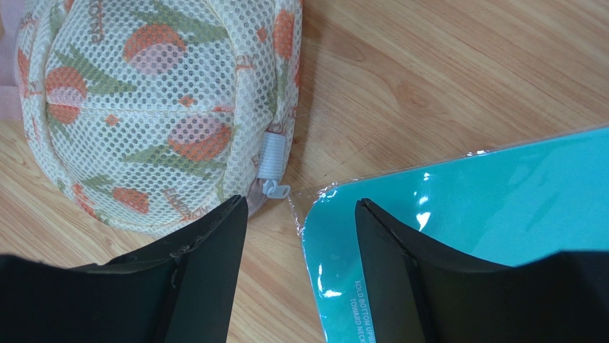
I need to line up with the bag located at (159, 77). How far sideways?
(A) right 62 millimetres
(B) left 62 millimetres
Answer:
(B) left 62 millimetres
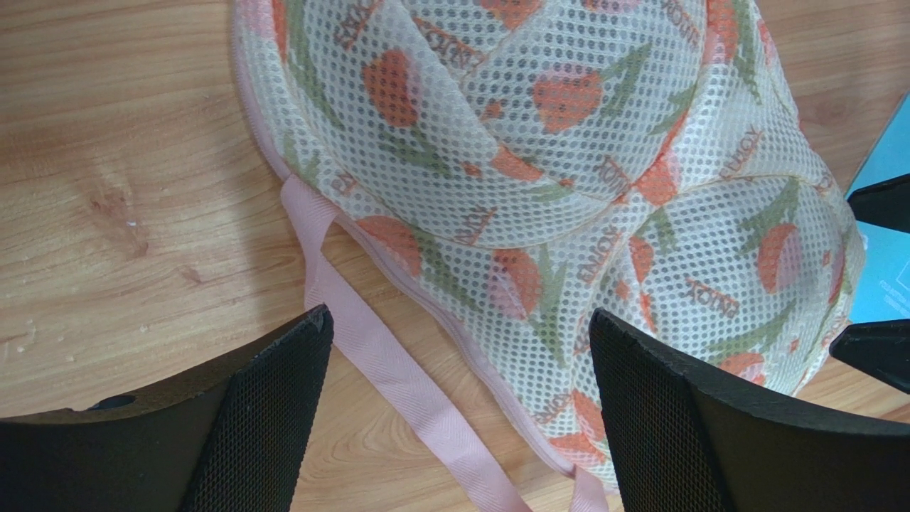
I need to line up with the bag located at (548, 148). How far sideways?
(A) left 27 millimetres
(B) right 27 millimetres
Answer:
(B) right 27 millimetres
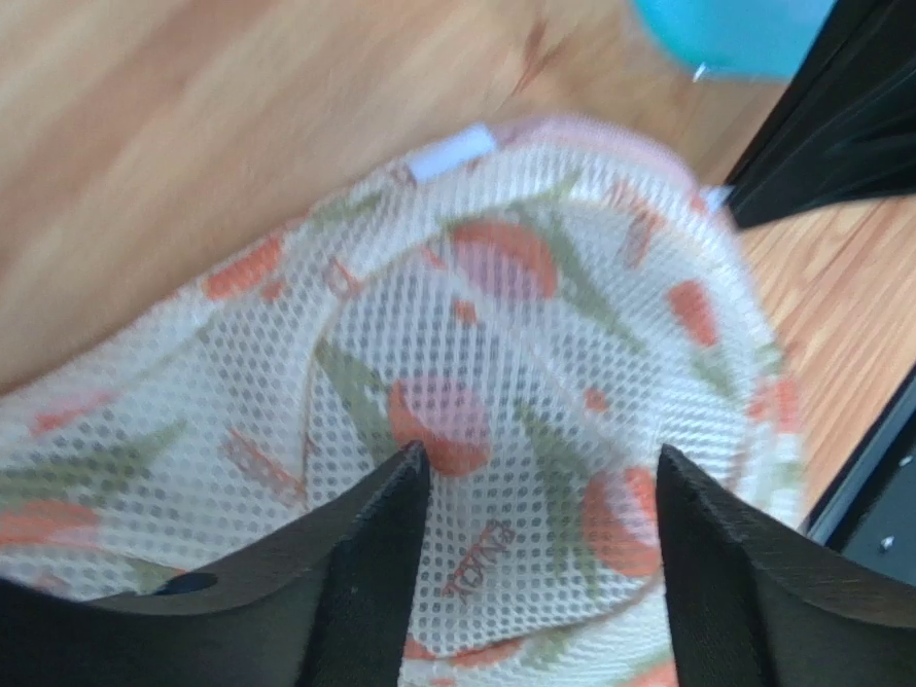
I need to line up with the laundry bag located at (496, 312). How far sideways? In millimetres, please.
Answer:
Left 11 millimetres.
